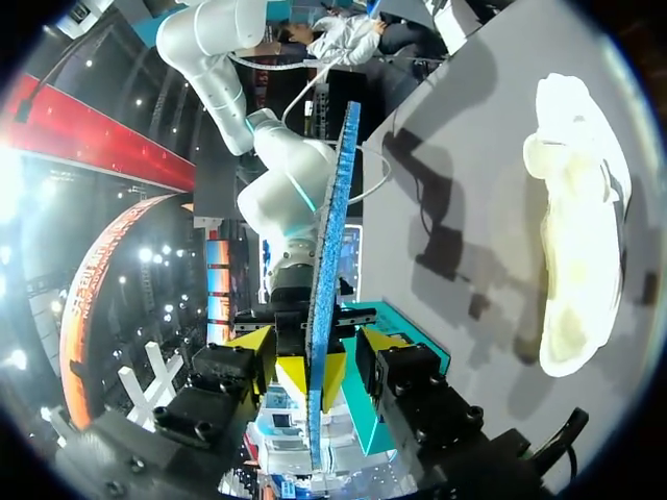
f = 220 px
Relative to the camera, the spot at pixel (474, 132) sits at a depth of 10.9in.
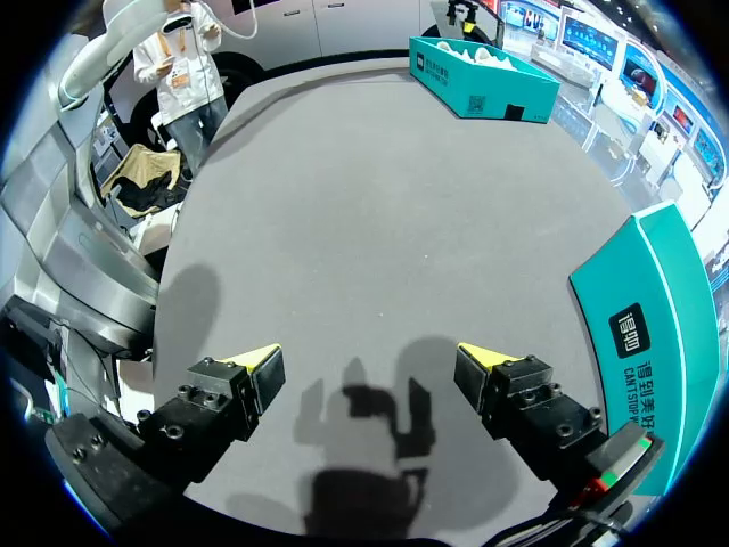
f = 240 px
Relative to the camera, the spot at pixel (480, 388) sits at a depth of 3.1in.
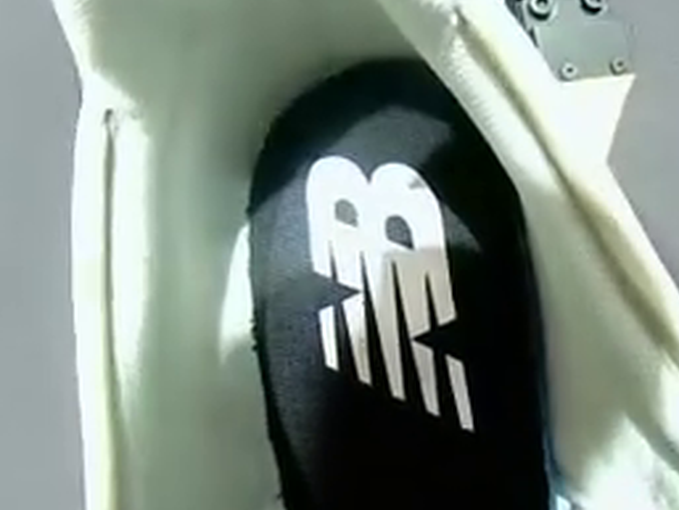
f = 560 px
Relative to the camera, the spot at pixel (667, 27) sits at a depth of 6.3in.
